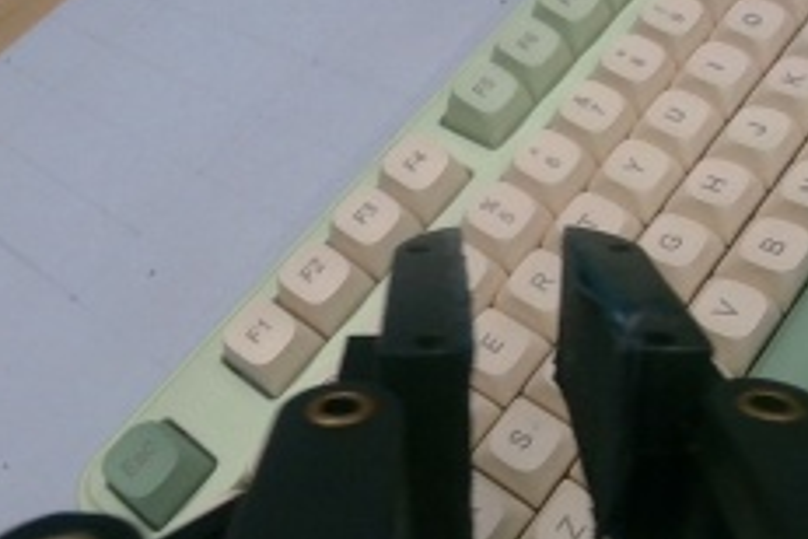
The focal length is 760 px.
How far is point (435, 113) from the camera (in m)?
0.208
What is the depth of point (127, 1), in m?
0.333
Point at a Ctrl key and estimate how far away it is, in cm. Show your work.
Location: (155, 463)
Opposite edges: (124, 503), (183, 434)
Span in pixels = sqrt((183 - 124)**2 + (503 - 434)**2) = 91 px
Physical span ~ 1.8 cm
Depth = focal length * physical span / span in pixels = 760 * 1.8 / 91 = 15.0 cm
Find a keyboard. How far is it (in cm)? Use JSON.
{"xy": [785, 99], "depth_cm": 18.4}
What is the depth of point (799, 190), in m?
0.170
